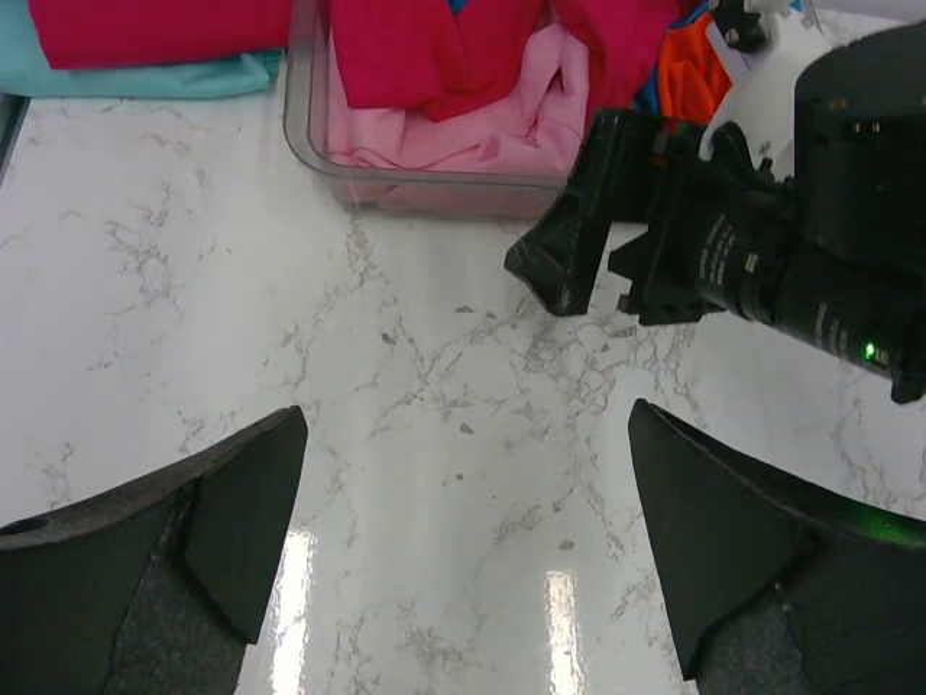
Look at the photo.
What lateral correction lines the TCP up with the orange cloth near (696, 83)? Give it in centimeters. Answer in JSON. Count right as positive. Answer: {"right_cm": 18}
